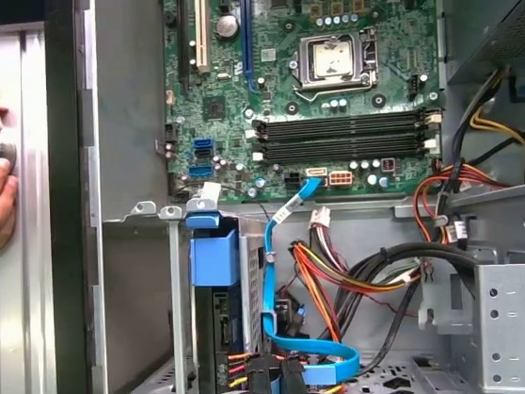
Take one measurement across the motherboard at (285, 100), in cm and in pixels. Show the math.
Physical size ≈ 25.2 cm
Opposite edges: (166, 100), (440, 100)
Apparent size = 440 - 166 = 274 px
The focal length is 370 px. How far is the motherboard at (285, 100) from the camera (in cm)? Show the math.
Distance = focal length * physical size / apparent size = 370 * 25.2 / 274 = 34.0 cm
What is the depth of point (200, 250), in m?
0.21
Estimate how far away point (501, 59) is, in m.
0.29
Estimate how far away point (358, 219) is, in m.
0.34
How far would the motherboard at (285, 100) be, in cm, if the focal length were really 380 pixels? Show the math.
Distance = focal length * physical size / apparent size = 380 * 25.2 / 274 = 34.9 cm
